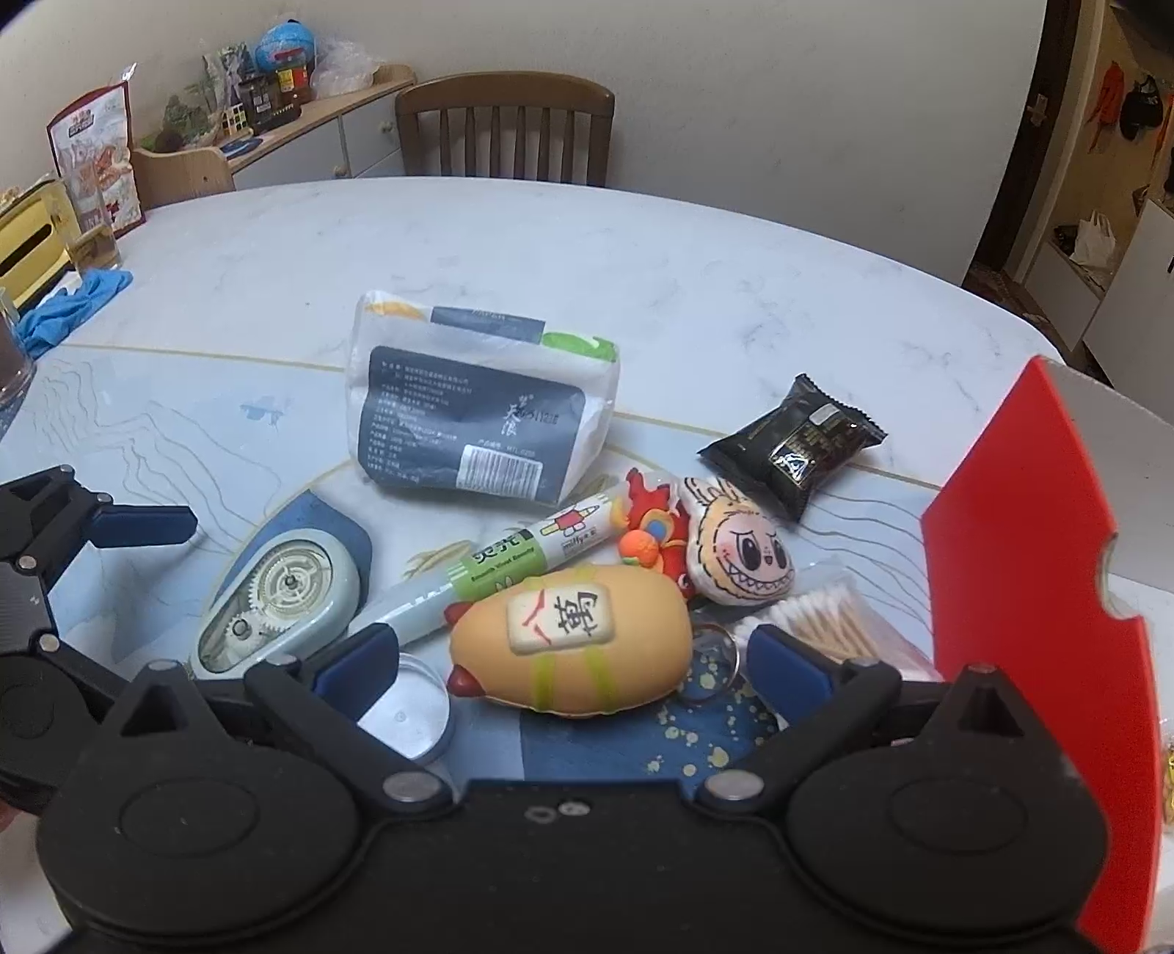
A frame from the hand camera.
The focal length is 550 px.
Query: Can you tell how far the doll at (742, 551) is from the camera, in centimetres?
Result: The depth is 18.3cm.
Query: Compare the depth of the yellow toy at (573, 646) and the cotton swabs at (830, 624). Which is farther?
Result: I think the cotton swabs.
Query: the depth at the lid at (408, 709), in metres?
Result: The lid at (408, 709) sits about 0.177m away.
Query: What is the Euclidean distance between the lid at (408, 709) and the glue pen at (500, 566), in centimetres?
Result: 6.2cm or so.
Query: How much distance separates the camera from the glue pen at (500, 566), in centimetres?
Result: Close to 19.7cm.
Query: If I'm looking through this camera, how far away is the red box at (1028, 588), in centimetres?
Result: Somewhere near 13.7cm.
